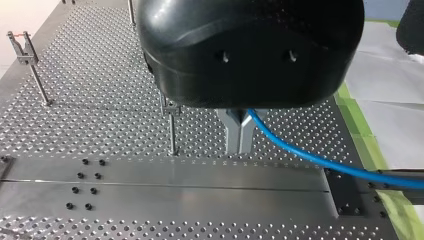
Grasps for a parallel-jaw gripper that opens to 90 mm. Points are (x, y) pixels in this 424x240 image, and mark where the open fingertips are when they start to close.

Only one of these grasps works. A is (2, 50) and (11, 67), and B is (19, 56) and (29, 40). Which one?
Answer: B

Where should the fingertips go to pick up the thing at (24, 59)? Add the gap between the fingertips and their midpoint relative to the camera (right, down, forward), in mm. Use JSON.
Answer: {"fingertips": [[7, 48], [37, 47]], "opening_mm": 52, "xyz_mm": [-350, -143, 557]}

